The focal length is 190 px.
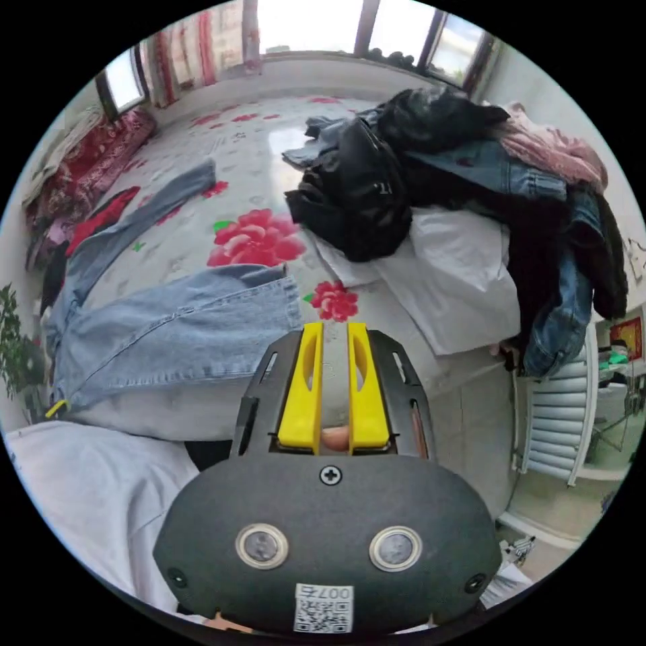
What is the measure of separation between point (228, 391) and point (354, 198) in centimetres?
35.3

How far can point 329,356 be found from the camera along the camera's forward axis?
0.277 meters

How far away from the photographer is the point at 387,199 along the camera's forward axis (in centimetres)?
23.9

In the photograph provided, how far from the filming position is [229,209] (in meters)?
0.338

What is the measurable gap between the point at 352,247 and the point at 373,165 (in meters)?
0.146

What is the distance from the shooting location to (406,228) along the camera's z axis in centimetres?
25.2

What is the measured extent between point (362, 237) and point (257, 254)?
18.2cm

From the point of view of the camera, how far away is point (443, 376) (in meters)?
0.279

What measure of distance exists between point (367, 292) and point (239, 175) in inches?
17.82

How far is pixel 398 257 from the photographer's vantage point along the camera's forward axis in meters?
0.292

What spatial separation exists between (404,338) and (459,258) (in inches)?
5.75

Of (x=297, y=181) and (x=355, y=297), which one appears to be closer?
(x=355, y=297)

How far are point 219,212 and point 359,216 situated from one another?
30.8 centimetres

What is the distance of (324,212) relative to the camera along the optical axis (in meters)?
0.284

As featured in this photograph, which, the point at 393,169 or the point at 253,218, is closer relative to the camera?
the point at 393,169

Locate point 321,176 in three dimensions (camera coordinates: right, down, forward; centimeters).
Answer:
(-0.5, -28.0, 28.1)

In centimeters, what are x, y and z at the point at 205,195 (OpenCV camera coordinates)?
(-29.9, -33.8, 35.1)

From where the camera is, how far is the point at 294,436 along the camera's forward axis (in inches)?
2.38

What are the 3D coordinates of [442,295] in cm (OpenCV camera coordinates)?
(17.7, -5.2, 25.0)

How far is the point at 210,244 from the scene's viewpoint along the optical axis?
31.3 centimetres

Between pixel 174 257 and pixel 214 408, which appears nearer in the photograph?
pixel 214 408
